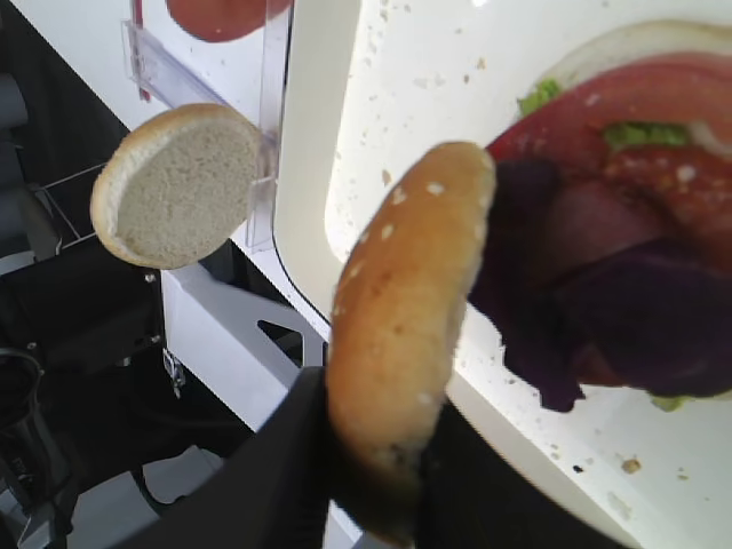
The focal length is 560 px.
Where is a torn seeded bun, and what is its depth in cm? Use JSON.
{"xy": [172, 191], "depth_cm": 25.3}
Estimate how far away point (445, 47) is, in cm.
18.4
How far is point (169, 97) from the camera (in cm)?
34.6
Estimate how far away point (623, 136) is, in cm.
12.9
